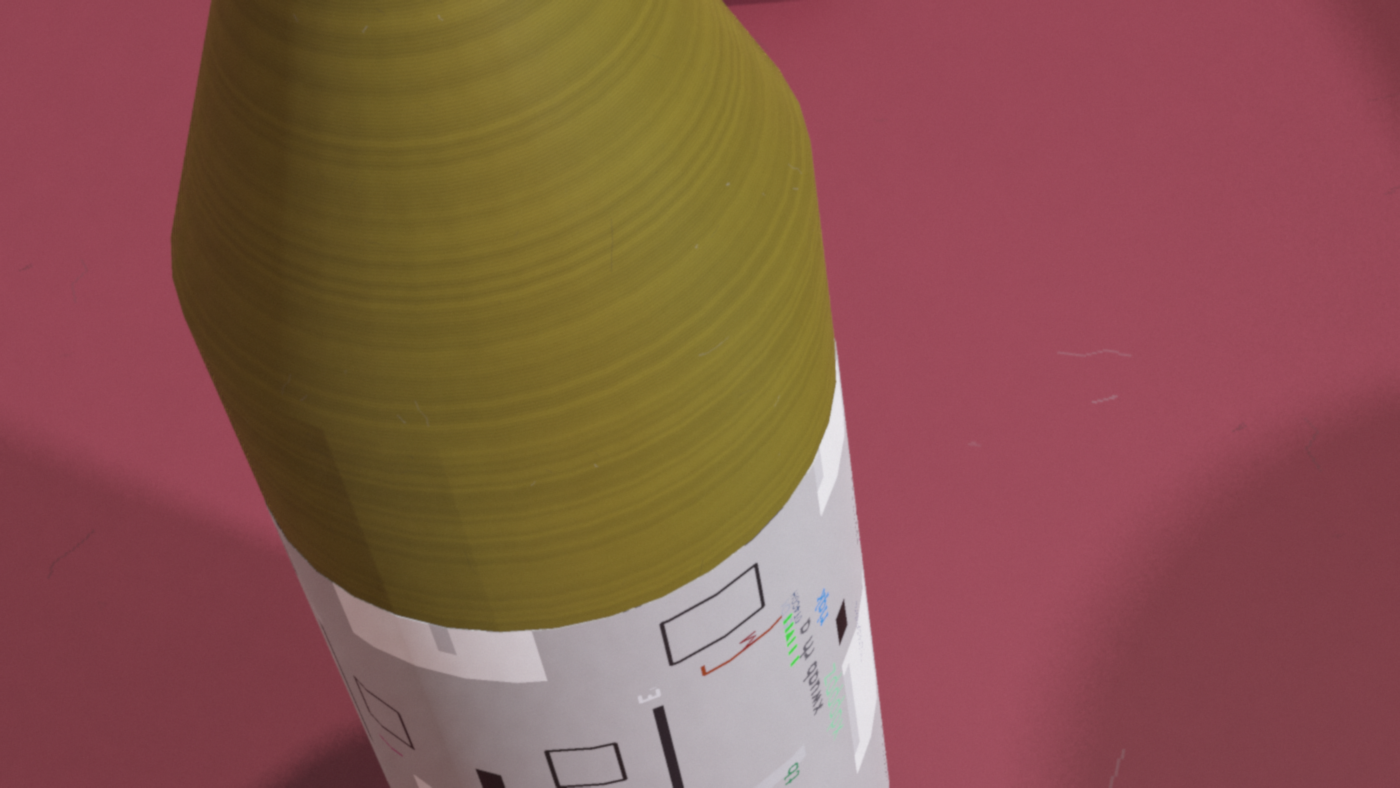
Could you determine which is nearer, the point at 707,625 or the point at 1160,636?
the point at 707,625

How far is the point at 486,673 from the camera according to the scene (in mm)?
287

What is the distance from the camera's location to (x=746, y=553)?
28.4 cm

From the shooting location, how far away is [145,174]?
0.560m

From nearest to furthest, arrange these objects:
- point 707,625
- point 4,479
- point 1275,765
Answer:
point 707,625
point 1275,765
point 4,479

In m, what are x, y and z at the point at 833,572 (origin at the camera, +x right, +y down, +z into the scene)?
(0.018, 0.023, 0.310)

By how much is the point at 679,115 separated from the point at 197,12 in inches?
14.78

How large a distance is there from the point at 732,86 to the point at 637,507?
0.159ft

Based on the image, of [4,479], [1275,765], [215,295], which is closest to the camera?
[215,295]

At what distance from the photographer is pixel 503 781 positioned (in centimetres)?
30.8

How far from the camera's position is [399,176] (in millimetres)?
238

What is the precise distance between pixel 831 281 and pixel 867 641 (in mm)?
181

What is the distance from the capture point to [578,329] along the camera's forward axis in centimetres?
24.8

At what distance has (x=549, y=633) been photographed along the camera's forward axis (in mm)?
279

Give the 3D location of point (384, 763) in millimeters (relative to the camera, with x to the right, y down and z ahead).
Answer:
(-45, 52, 333)

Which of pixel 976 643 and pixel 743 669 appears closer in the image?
pixel 743 669

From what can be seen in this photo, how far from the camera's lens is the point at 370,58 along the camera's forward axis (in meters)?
0.233

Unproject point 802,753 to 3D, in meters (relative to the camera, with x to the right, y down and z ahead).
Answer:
(0.014, 0.049, 0.324)

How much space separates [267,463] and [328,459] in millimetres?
16

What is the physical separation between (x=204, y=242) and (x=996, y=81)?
0.316m

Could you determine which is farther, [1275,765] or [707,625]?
[1275,765]

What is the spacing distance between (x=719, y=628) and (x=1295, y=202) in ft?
0.861

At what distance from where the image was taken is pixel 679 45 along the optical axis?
249 millimetres
